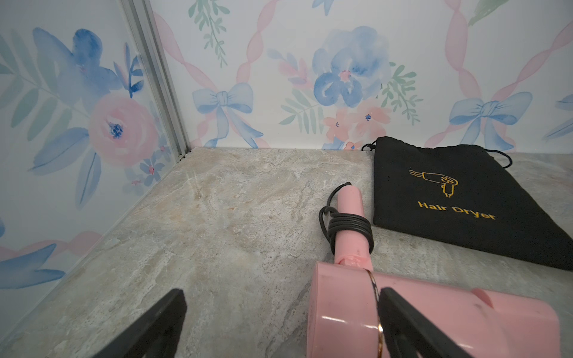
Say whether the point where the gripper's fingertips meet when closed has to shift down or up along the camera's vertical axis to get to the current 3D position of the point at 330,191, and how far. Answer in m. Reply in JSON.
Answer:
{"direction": "up", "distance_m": 0.036}

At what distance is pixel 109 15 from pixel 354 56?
1.502 feet

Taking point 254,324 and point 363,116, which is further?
point 363,116

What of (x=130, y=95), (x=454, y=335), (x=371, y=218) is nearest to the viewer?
(x=454, y=335)

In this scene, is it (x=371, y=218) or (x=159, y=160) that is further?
(x=159, y=160)

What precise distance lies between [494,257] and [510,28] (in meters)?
0.392

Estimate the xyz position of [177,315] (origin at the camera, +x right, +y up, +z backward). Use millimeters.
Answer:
(-46, -55, -88)

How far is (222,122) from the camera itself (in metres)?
0.485

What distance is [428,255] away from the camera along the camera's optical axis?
232 millimetres

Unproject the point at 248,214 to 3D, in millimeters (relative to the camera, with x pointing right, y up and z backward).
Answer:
(-50, -44, -294)

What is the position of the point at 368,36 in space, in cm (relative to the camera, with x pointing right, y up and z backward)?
(16.3, 25.8, -37.7)

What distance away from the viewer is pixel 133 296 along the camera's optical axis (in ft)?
0.673

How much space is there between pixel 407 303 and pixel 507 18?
1.750ft

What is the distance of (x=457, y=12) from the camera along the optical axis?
349mm

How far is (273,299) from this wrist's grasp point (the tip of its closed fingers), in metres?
0.118

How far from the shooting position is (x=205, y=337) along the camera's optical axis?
6.88 inches

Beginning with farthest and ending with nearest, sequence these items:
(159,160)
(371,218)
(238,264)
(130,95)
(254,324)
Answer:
(159,160)
(130,95)
(371,218)
(238,264)
(254,324)

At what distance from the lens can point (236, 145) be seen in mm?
507

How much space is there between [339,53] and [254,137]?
0.249 m

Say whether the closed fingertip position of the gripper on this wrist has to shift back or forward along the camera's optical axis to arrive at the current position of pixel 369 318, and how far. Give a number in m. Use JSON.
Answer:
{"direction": "forward", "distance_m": 0.027}

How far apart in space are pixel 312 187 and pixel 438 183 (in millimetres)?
205

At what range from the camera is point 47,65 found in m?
0.276

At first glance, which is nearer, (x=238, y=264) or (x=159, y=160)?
(x=238, y=264)

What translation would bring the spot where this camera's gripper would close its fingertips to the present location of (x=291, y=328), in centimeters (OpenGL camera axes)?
(0.8, -7.1, -8.3)

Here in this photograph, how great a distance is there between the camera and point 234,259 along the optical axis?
234 millimetres

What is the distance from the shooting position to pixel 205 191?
342mm

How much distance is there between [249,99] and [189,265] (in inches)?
13.70
